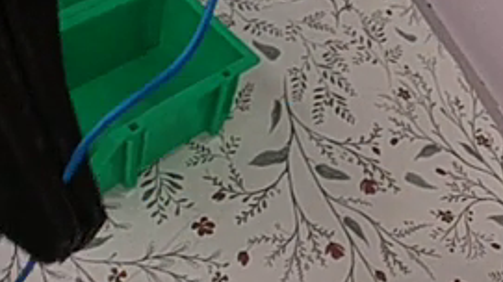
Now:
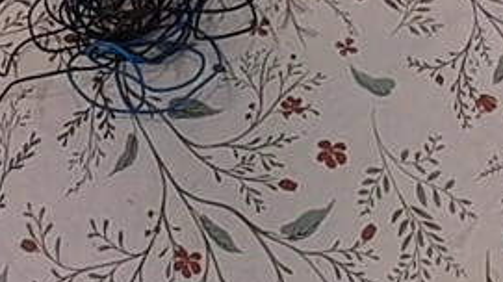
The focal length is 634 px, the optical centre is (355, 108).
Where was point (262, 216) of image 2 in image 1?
out of view
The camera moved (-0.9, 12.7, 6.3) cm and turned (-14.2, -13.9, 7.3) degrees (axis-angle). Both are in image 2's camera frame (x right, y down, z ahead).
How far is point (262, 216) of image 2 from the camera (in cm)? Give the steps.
Same point in image 1: out of view, so can't triangulate
Depth: about 32.3 cm
